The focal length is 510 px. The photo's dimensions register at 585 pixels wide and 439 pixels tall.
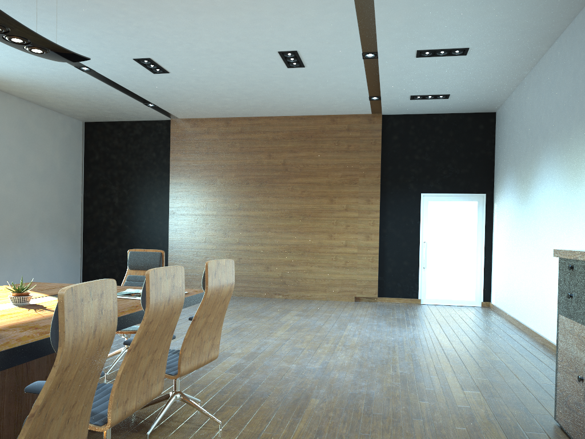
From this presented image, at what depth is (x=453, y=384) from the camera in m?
4.48

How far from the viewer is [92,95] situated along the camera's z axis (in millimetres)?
9057

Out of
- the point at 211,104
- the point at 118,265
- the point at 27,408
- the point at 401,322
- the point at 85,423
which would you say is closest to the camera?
the point at 85,423

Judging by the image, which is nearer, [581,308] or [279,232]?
[581,308]

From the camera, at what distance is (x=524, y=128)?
7.49 meters

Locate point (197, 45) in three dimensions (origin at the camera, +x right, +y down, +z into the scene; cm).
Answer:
(-122, -254, 653)

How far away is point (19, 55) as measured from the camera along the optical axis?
7031 mm

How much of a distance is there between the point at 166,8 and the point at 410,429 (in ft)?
15.8

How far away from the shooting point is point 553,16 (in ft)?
18.0

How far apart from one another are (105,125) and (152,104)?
7.02 ft

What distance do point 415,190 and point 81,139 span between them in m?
7.31

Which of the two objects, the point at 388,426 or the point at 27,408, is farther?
the point at 388,426

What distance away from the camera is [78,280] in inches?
442

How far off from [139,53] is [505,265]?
6.58 m

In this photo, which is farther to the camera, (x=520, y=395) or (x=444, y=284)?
(x=444, y=284)

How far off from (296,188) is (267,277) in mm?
1913

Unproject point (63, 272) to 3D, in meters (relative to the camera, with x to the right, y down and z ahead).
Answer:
(-4.84, 0.62, 10.71)

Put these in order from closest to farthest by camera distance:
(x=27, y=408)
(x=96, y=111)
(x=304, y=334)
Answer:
(x=27, y=408) → (x=304, y=334) → (x=96, y=111)

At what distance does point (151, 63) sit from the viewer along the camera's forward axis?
287 inches

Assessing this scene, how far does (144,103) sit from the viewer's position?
31.4 feet

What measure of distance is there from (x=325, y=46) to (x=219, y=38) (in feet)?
4.41

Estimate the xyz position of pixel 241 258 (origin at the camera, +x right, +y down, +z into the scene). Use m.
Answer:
(-1.05, 0.31, 10.49)

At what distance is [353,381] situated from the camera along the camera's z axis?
178 inches
